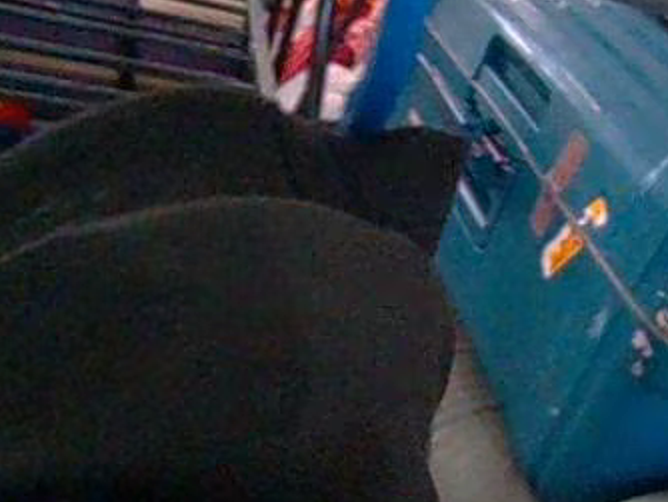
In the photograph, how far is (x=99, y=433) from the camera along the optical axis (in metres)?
0.066

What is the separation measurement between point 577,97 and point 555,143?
32mm

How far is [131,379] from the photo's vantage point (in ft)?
0.224

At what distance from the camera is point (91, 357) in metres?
0.070

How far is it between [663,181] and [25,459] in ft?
1.379

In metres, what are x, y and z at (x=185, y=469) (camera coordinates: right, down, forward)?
(-0.012, 0.017, 0.065)

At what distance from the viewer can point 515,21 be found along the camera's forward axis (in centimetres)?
61.3

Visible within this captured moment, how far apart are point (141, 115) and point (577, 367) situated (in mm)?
402

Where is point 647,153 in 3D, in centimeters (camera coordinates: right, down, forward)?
(17.8, -5.6, 44.9)

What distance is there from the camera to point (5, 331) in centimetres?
7.3

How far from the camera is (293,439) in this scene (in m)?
0.069

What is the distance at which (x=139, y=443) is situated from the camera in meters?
0.065

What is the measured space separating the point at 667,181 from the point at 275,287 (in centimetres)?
39.8

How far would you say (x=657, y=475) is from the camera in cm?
44.9

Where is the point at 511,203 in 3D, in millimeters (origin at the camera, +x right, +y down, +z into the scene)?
(124, -33, 561)

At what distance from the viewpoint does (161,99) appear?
114 millimetres

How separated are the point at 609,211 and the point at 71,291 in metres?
0.423

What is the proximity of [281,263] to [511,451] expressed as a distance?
49.5 centimetres
